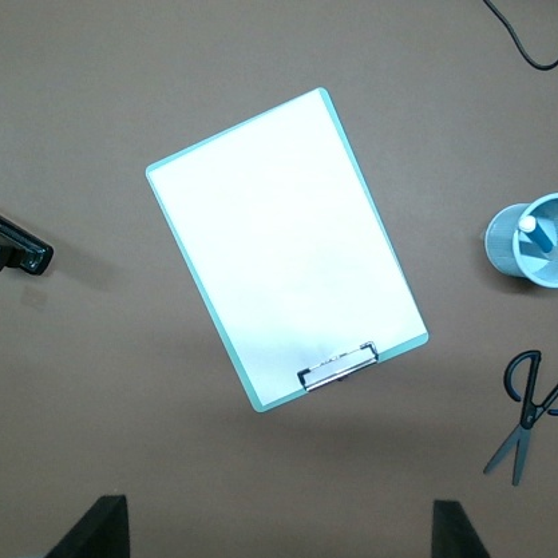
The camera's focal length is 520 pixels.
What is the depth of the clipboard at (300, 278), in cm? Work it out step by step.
Physical span ≈ 30.7 cm
Edge pixels: (233, 127), (344, 376)
Apparent span = √((344 - 233)² + (376 - 127)²) = 273 px
Distance = focal length · physical span / apparent span = 520 · 30.7 / 273 = 58.5 cm
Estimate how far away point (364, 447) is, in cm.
61.8
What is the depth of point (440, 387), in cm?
60.7
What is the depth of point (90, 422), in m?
0.621
